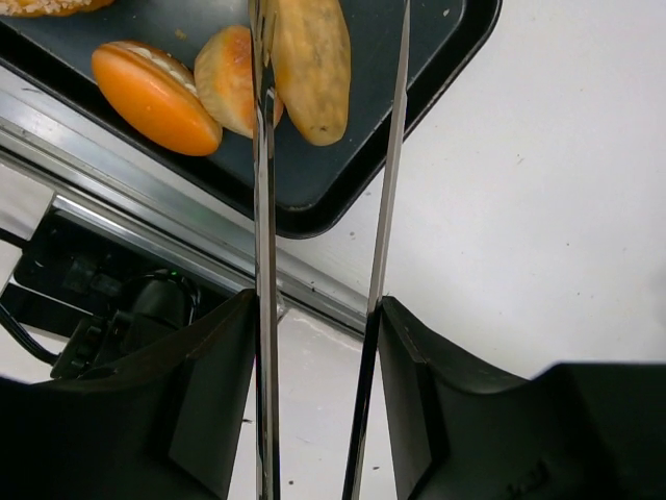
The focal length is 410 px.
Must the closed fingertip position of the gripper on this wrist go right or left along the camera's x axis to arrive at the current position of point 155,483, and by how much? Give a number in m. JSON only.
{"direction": "left", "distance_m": 0.025}

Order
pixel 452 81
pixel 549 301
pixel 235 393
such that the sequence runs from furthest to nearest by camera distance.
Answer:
pixel 549 301 > pixel 452 81 > pixel 235 393

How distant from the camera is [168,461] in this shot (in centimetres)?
7.1

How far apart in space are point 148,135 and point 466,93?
23.8 cm

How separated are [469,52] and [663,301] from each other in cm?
42.2

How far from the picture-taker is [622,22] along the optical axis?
1.050ft

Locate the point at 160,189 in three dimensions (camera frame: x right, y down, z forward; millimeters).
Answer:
(-135, -51, 319)

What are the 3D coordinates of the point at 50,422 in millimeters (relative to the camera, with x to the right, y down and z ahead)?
(-32, 19, 46)

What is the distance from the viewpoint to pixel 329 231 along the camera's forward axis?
354 millimetres

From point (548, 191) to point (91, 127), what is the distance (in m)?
0.385

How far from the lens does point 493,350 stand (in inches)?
18.59

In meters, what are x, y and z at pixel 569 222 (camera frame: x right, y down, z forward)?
(0.236, -0.031, 0.405)

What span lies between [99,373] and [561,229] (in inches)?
17.02

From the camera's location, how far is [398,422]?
0.101 meters

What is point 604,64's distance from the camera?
333 mm

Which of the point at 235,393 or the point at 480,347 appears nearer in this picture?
the point at 235,393

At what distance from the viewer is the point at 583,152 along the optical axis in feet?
1.211

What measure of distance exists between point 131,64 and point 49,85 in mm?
63

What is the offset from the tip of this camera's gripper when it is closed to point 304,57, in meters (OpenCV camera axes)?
(-0.011, -0.130, 0.086)

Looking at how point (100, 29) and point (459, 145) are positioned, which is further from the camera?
point (459, 145)

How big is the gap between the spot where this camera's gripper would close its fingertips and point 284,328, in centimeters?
24.8

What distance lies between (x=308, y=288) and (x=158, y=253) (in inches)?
5.24

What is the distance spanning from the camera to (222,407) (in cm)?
10.2

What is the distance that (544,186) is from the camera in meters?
0.378

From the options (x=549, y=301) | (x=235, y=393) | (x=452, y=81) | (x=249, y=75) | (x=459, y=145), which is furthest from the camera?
(x=549, y=301)

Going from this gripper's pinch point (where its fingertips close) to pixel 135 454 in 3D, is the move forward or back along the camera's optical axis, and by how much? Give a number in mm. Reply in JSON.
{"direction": "back", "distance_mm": 88}

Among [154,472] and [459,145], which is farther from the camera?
[459,145]
